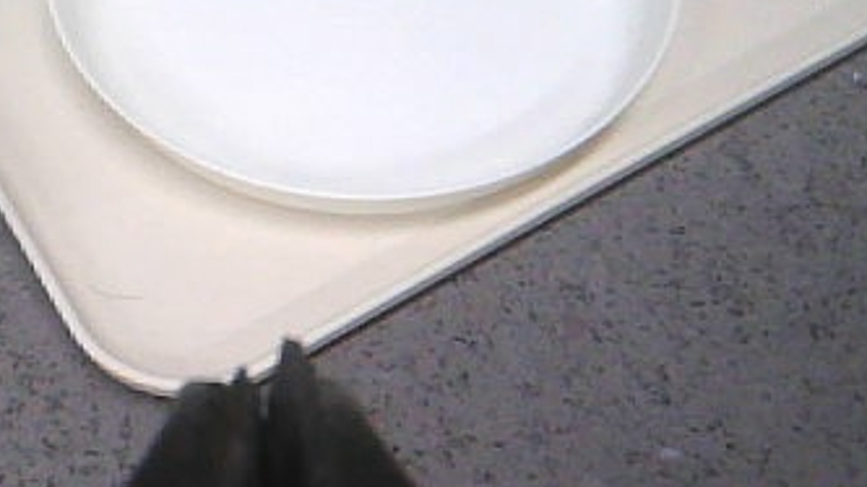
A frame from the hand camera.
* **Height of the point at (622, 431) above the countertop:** 0mm.
